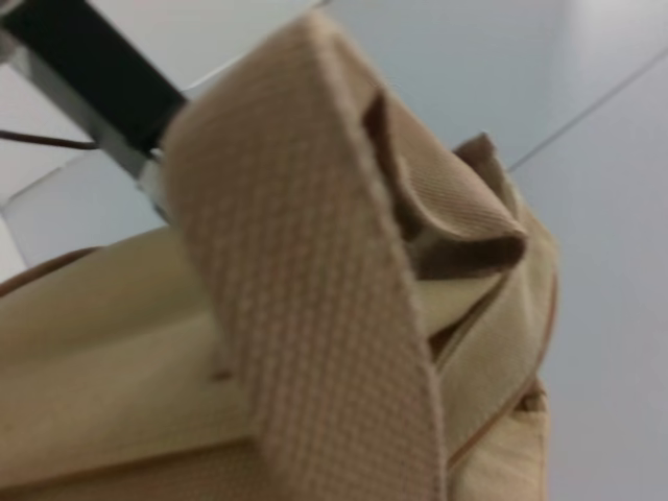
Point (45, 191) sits 78.1 cm from the camera.
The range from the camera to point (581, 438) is 51.1 cm.
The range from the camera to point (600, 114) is 67.8 cm.
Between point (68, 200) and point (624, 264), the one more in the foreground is point (624, 264).
